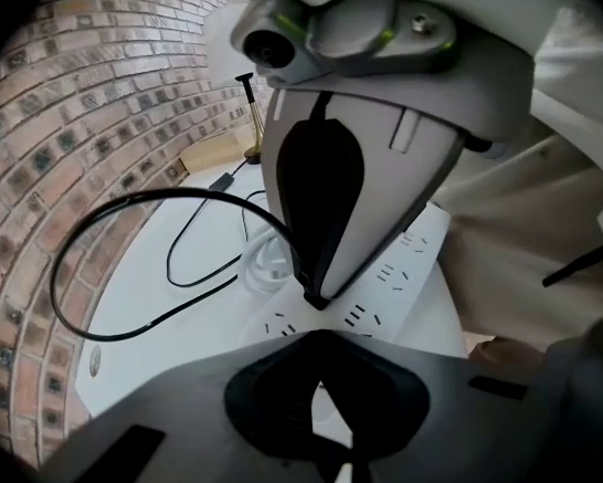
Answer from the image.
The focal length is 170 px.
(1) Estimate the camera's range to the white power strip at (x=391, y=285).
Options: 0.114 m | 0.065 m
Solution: 0.114 m
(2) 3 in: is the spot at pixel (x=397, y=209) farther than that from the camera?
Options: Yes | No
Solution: No
